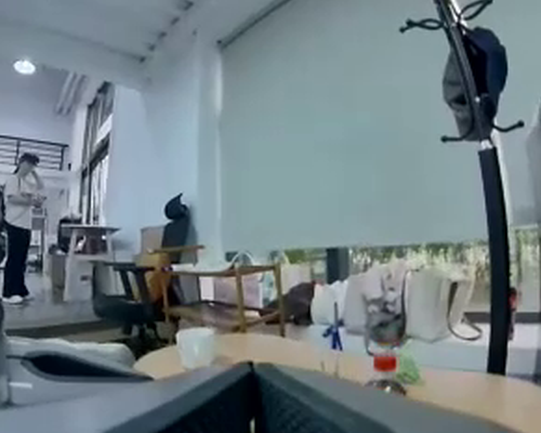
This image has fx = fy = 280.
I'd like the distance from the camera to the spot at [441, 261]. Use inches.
That's 49.5 in.

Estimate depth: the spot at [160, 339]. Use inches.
68.5 in, roughly.

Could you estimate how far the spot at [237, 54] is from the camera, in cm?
About 214.7 cm.

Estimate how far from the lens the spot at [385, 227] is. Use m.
The camera is 1.281 m from the spot at [385, 227].

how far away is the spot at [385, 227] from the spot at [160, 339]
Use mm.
approx 1581 mm

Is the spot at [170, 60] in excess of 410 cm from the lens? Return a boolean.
false

